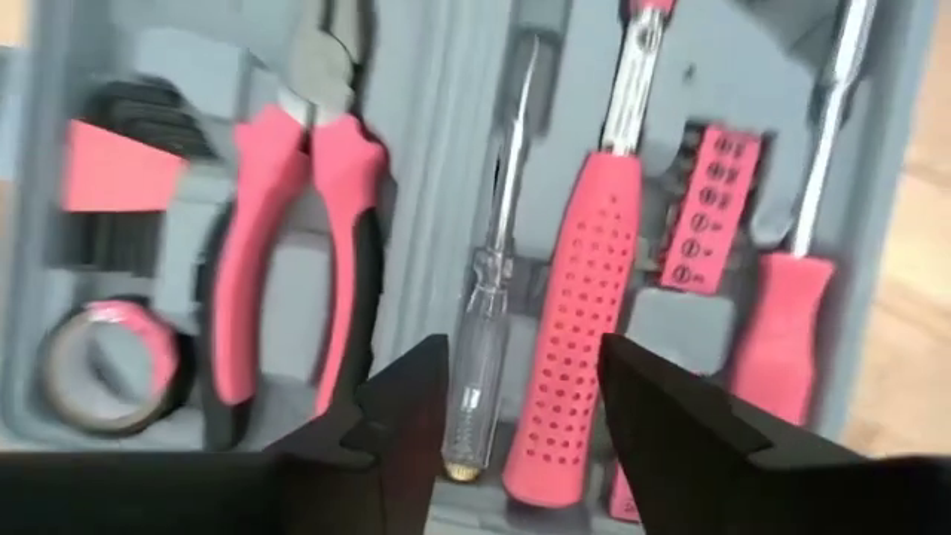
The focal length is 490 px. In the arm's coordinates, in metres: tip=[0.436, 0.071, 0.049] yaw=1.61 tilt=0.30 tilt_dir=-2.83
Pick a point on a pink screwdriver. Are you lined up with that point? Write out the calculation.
Pink screwdriver: pixel (580, 297)
Spot straight below the gripper: (522, 327)
Gap right in the image: about 0.016 m
Gap up in the image: about 0.008 m
Image right, in the arm's axes = (cos(yaw), sin(yaw)) = (cos(1.61), sin(1.61)) = (-0.039, 0.999)
Image up, in the arm's axes = (-sin(yaw), cos(yaw)) = (-0.999, -0.039)
Move = gap right * image right + gap up * image up = 0.016 * (-0.039, 0.999) + 0.008 * (-0.999, -0.039) = (-0.009, 0.016) m
Goal = tip + move = (0.436, 0.071) + (-0.009, 0.016) = (0.427, 0.087) m
Distance to move = sqrt((-0.009)^2 + 0.016^2) = 0.018 m
Lined up (within 0.02 m)? 0.018 < 0.02, so yes
